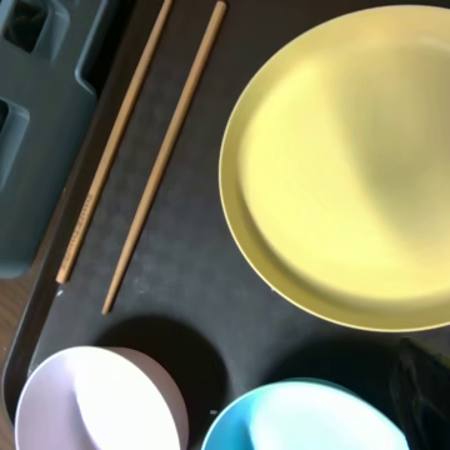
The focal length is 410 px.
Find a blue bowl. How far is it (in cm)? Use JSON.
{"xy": [299, 414], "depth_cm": 25.1}
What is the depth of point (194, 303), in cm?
28.2
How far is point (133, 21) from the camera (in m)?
0.307
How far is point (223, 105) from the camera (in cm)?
28.3
